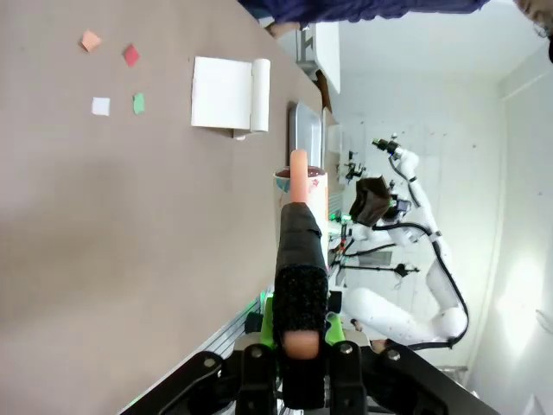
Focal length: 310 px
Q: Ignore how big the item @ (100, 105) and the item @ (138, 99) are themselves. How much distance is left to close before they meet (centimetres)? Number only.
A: 4
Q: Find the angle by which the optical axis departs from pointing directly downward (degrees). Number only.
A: 71
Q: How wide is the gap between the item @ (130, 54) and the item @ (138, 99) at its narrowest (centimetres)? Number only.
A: 3
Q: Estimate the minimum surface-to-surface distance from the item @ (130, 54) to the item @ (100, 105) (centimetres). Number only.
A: 5
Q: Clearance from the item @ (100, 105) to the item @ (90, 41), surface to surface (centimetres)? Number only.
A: 5
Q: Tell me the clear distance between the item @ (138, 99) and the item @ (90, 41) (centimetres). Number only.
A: 8
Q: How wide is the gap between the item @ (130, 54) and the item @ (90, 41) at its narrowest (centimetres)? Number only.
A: 4
